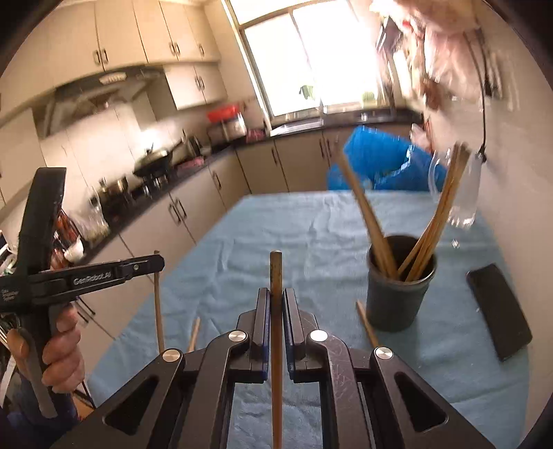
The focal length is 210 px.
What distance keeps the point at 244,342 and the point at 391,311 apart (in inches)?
7.60

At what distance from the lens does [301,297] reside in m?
0.314

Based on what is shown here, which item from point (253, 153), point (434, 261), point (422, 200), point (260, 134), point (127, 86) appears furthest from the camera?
point (260, 134)

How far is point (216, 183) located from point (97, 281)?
4.712 ft

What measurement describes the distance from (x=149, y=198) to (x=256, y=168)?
0.900 metres

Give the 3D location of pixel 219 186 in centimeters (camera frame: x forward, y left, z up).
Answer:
(148.0, 38.2, 38.5)

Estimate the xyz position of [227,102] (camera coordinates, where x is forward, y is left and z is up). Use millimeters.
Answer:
(1855, 471, 1434)

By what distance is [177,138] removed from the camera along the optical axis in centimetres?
167.9

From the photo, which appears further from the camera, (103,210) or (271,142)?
(271,142)

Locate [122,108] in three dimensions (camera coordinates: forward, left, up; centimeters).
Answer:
(112.1, 118.3, 103.3)

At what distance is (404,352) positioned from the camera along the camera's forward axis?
7.53 inches

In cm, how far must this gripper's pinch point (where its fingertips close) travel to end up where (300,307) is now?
18.6

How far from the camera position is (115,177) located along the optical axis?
119.3 cm

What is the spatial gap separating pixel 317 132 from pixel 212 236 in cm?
112.8

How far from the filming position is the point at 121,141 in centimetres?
118.0

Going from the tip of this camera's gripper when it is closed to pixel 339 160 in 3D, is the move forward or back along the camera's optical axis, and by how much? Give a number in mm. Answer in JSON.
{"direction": "forward", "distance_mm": 82}

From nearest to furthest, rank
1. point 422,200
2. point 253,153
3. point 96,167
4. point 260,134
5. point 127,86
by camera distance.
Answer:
1. point 422,200
2. point 127,86
3. point 96,167
4. point 253,153
5. point 260,134

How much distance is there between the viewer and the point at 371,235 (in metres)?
0.216

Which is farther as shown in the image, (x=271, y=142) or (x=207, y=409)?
(x=271, y=142)

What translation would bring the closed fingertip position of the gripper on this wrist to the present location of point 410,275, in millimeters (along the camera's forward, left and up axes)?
(70, -153, -4)

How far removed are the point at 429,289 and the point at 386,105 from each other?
1.783 m

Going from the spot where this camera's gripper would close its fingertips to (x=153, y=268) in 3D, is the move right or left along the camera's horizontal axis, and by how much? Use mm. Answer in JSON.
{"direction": "left", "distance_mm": 118}

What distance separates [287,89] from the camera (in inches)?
66.43

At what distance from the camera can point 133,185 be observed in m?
1.339

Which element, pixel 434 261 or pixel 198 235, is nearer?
pixel 434 261

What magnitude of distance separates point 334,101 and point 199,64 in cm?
132.2

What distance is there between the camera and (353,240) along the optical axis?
0.383 meters
